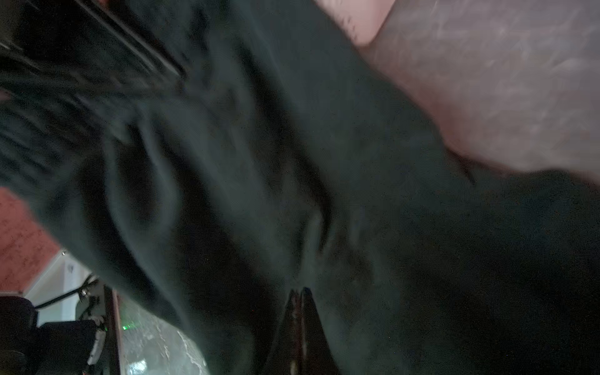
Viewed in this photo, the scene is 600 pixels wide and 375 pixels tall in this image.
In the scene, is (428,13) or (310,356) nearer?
(310,356)

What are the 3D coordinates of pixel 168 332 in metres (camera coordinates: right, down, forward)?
(-0.160, 0.177, 0.264)

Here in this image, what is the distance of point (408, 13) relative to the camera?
0.298m

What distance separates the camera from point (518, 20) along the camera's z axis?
0.729 ft

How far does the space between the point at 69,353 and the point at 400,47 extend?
0.555m

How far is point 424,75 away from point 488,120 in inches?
3.39

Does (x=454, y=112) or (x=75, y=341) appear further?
(x=75, y=341)

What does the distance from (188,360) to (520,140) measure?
1.268ft

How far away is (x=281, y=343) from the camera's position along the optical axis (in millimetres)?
64

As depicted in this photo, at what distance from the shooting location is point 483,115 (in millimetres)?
201

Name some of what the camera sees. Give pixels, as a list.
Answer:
- black shorts (325,162)

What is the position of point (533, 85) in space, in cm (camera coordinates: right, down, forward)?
(21.7, -8.2, 19.2)

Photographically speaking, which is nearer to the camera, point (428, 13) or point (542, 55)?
point (542, 55)

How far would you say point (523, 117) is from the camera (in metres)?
0.185

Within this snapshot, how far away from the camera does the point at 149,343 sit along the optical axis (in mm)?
270

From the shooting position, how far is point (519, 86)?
0.197 metres

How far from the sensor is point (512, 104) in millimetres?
194

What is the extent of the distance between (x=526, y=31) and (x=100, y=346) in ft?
2.014
